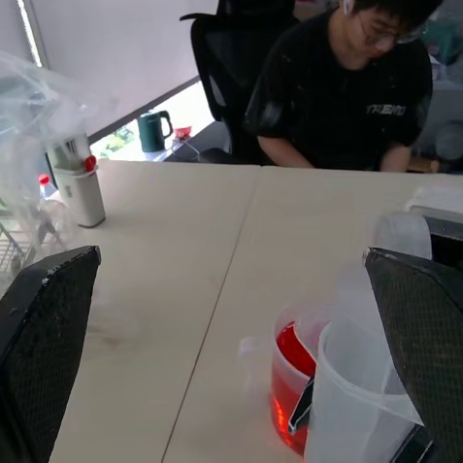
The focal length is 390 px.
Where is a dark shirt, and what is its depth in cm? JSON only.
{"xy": [341, 84], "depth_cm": 90.9}
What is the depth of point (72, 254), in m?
0.091
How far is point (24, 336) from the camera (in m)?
0.063
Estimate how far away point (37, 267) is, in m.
0.080
